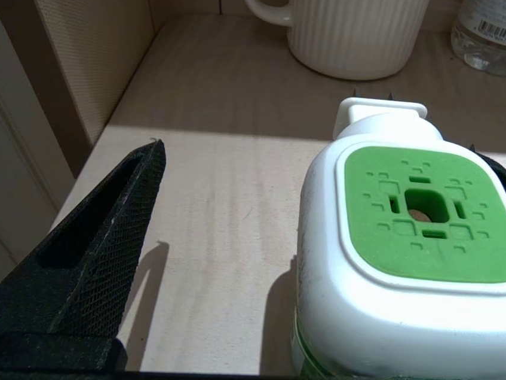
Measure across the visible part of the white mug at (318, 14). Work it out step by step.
Physical size: about 10.4 cm
Endpoints: (255, 14), (423, 14)
Apparent size = 423 - 255 = 168 px
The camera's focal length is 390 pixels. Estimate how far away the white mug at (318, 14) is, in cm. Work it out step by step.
Distance = focal length * physical size / apparent size = 390 * 10.4 / 168 = 24.1 cm
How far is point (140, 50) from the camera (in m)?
0.25
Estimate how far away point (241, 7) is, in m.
0.30
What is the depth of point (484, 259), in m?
0.07
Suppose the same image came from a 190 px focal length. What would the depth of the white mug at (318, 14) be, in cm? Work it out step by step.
Distance = focal length * physical size / apparent size = 190 * 10.4 / 168 = 11.8 cm
